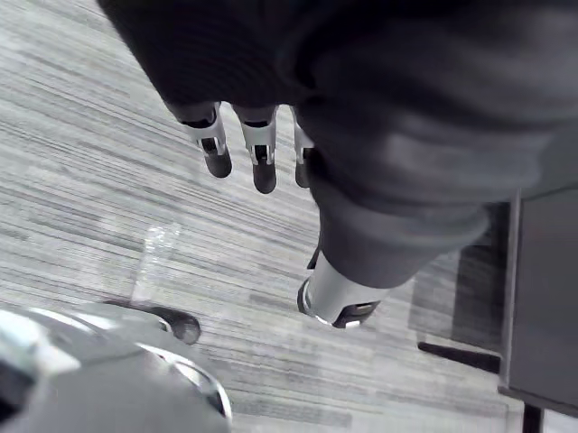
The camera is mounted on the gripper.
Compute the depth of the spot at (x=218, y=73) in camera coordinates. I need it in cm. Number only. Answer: 7.4
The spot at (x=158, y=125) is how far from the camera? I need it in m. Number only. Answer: 0.584
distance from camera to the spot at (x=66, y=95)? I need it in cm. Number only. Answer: 53.5
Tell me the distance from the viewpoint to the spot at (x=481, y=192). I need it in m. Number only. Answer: 0.062
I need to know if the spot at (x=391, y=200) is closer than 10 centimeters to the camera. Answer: Yes.
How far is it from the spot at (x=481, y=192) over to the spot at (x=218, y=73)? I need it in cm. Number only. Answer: 7.3
